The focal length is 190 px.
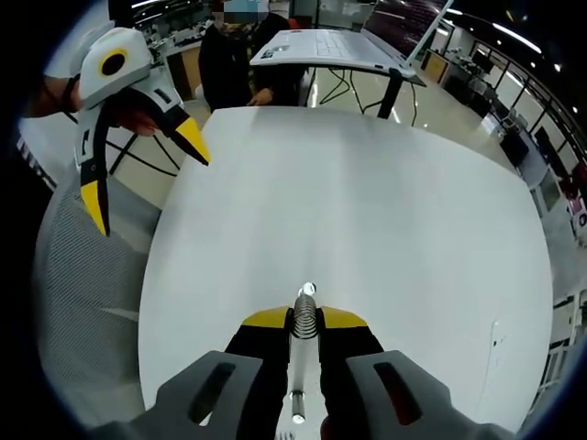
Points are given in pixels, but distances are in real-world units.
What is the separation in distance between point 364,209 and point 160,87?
0.289 m

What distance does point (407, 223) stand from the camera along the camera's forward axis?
0.833 ft

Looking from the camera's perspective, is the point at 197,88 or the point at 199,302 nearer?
the point at 199,302

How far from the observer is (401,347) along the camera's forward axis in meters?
0.180

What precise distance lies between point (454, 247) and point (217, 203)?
37.0 centimetres

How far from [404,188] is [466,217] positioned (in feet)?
0.496

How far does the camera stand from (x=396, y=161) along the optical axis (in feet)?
1.006

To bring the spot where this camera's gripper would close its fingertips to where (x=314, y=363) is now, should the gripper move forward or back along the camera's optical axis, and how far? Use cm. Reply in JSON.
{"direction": "forward", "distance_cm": 4.8}

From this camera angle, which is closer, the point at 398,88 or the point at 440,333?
the point at 440,333

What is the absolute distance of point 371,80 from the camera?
2.019 metres

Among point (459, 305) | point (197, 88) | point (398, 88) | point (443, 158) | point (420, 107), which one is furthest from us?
point (420, 107)

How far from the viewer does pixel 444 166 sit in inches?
12.59

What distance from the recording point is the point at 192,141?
14.1 centimetres

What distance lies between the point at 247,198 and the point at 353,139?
0.714ft

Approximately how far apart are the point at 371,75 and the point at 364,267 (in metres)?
3.094

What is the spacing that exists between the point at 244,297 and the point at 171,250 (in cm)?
12.2

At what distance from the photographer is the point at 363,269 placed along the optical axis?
0.733ft

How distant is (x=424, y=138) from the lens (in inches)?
13.89

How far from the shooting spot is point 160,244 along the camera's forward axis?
22.2 cm

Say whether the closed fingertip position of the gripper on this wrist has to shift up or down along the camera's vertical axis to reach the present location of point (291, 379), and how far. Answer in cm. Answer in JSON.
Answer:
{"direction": "down", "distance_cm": 11.1}

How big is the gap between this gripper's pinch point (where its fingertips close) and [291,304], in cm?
8.3

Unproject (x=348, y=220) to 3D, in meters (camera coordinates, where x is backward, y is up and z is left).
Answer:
(-0.251, 0.005, -0.062)

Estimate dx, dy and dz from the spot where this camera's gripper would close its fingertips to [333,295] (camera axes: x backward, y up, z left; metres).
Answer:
(-0.083, -0.020, -0.033)

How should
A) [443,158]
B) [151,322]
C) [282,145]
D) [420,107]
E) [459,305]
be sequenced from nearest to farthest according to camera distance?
[151,322] → [459,305] → [282,145] → [443,158] → [420,107]

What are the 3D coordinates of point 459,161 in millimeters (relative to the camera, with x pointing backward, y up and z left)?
(-336, 151, -383)

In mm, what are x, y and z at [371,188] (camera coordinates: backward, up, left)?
(-276, 54, -107)
